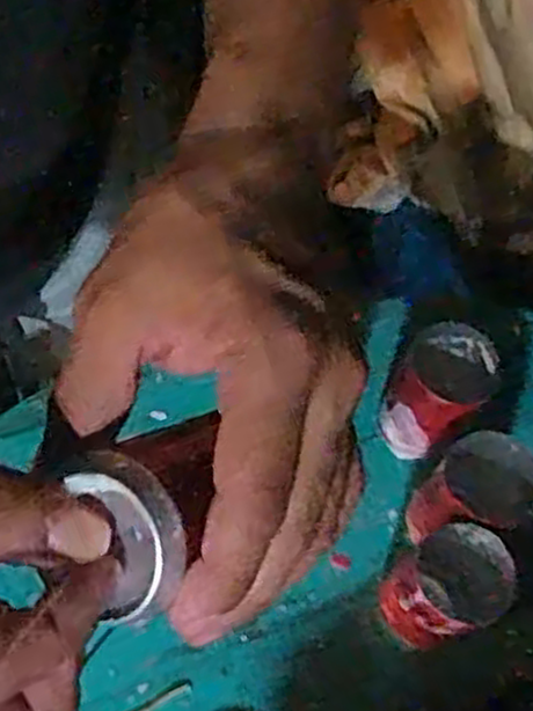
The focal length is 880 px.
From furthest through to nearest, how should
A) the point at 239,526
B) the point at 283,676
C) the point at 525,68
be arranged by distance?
the point at 525,68 → the point at 283,676 → the point at 239,526

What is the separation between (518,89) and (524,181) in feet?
0.364

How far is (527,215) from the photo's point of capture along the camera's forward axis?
113.6 centimetres

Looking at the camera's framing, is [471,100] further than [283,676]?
Yes

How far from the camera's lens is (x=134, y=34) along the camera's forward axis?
1.285ft

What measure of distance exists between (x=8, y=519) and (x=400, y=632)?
34.0cm

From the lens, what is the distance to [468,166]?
1125 millimetres

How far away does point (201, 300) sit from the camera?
243 millimetres

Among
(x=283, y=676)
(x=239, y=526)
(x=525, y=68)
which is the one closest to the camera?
(x=239, y=526)

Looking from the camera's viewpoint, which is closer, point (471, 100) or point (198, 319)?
point (198, 319)

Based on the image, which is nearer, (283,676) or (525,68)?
(283,676)

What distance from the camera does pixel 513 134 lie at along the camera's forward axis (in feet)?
3.566

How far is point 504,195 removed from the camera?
1128 millimetres

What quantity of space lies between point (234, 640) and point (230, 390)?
331 millimetres

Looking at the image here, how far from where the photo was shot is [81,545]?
0.242 meters

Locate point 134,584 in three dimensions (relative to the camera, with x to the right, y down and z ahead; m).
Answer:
(-0.038, 0.066, 0.252)

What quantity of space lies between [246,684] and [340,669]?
0.057m

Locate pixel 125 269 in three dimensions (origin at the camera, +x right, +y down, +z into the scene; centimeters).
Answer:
(-4.1, -2.5, 25.6)

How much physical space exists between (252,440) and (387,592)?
31.3 cm

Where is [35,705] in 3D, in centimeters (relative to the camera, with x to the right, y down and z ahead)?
(-6.3, 9.6, 23.8)

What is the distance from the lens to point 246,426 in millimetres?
236

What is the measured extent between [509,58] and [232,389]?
38.52 inches

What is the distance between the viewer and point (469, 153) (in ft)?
3.681
